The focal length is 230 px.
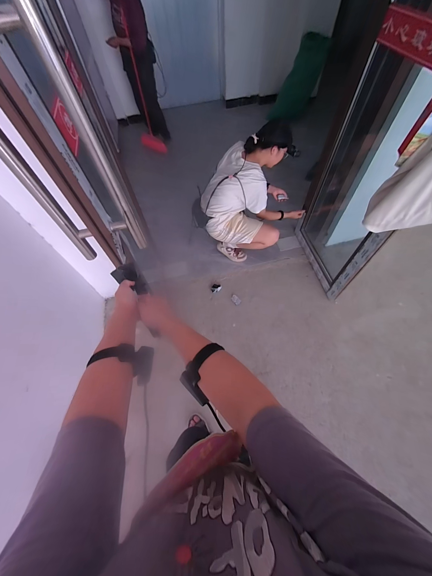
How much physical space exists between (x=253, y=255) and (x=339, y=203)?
0.72 metres

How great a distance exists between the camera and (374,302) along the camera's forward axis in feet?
5.30

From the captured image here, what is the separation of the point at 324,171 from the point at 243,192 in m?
0.56

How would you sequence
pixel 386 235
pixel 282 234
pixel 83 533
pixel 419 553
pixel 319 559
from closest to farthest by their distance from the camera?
1. pixel 419 553
2. pixel 319 559
3. pixel 83 533
4. pixel 386 235
5. pixel 282 234

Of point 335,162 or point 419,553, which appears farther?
point 335,162

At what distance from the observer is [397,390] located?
1383 mm

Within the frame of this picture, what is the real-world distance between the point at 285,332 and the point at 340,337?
14.87 inches

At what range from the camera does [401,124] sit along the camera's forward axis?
111.2 centimetres

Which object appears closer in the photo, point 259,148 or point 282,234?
point 259,148

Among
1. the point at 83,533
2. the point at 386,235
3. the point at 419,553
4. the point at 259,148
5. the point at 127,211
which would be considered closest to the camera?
the point at 419,553

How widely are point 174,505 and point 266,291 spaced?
1.65 meters

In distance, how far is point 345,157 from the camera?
142.1cm

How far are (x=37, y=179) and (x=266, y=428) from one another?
2.219ft

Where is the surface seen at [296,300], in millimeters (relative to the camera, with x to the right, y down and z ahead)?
(648, 98, 1811)

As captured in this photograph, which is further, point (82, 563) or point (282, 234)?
point (282, 234)

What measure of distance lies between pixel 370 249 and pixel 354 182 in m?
0.58

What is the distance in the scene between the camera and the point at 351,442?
1191 mm

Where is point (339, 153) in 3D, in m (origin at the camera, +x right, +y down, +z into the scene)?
(0.794, -0.862, 1.445)

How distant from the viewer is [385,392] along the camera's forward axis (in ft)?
4.55

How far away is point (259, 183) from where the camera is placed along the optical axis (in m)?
1.39

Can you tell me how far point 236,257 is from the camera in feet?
6.03

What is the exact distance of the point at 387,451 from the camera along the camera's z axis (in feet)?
3.99

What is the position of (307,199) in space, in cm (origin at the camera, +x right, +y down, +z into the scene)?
(69.5, -67.2, 170.7)
